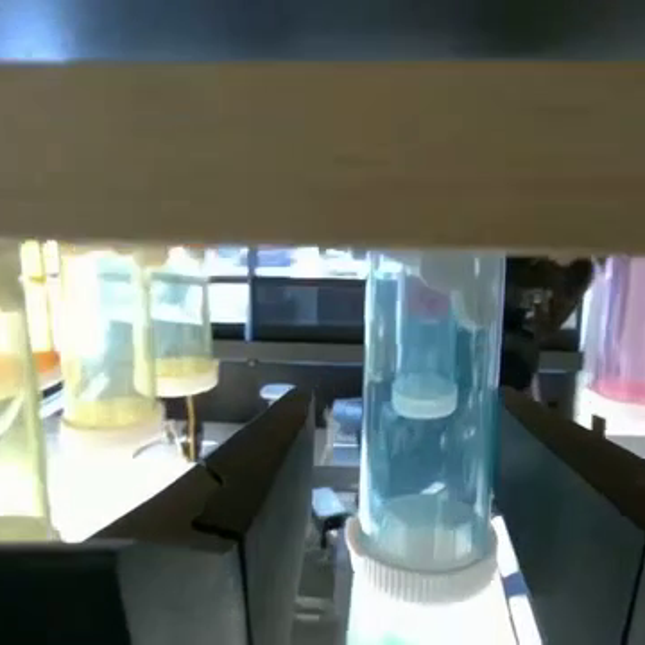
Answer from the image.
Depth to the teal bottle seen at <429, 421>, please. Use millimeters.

100

